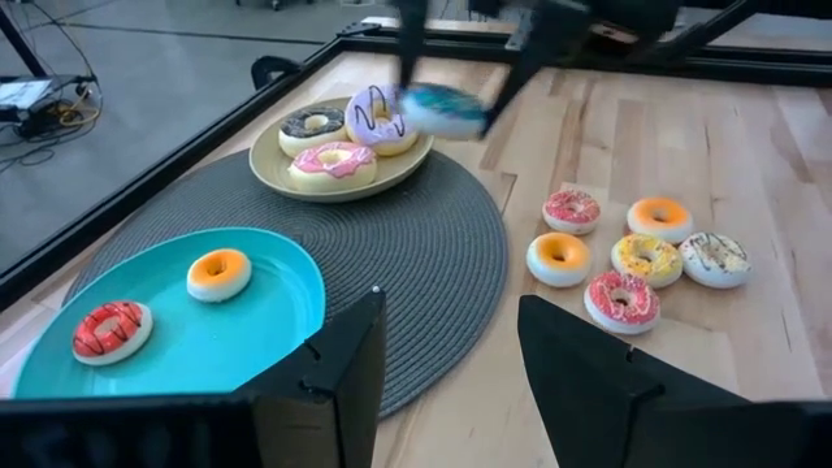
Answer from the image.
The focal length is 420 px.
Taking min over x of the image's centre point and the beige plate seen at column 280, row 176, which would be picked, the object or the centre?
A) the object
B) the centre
A

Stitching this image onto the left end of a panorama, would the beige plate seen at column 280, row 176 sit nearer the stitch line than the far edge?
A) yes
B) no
B

